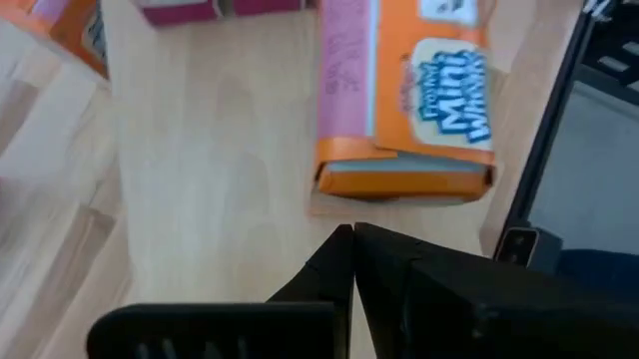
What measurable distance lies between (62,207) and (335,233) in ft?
1.112

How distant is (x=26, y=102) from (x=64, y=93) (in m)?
0.036

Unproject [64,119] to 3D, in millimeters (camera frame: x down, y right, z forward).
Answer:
(-65, -262, 325)

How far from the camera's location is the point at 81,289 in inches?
11.97

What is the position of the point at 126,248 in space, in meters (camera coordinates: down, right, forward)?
(0.064, -0.191, 0.312)

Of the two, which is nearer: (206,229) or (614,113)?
(206,229)

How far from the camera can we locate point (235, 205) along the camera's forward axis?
182 millimetres

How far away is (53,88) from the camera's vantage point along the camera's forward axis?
32.8 centimetres

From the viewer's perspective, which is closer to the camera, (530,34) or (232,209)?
(232,209)

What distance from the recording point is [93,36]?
24.8cm

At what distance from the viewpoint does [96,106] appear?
0.329 m

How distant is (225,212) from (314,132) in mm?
69

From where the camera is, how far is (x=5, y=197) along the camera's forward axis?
0.310 metres

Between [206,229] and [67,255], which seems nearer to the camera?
[206,229]

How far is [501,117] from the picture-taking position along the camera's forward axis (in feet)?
1.176

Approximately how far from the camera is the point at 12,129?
1.046 feet

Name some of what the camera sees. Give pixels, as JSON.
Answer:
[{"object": "orange cereal box", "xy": [405, 95]}]

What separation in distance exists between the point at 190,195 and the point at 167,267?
0.041 metres
